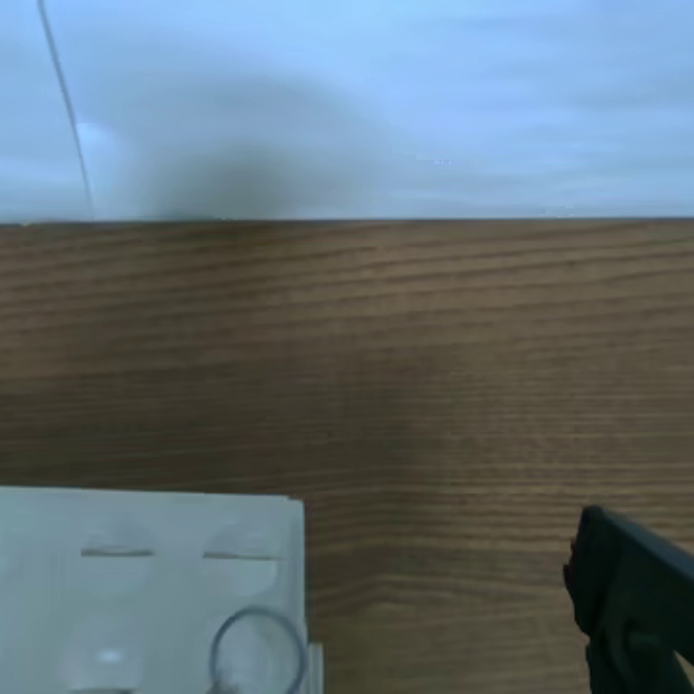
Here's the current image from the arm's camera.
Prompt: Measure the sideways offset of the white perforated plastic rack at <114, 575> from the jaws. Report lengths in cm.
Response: 3.8 cm to the left

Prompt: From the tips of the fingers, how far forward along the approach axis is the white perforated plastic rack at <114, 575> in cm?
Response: 2.5 cm

